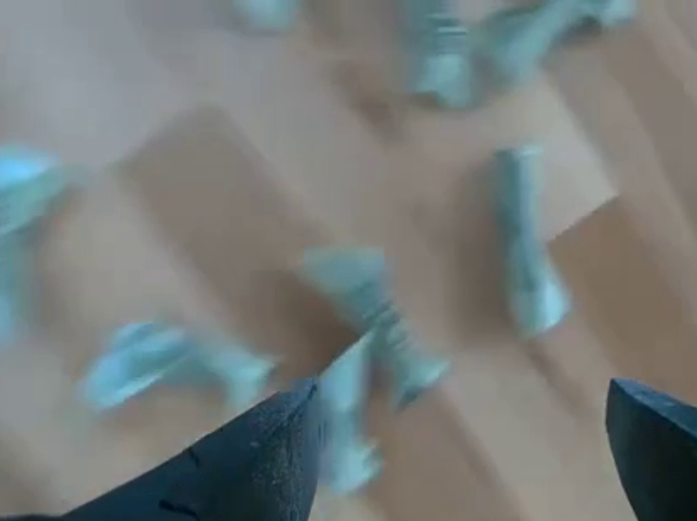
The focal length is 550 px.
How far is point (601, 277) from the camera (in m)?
0.185
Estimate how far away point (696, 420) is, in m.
0.084
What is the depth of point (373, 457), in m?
0.191
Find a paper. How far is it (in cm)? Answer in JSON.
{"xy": [346, 272], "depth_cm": 18.1}
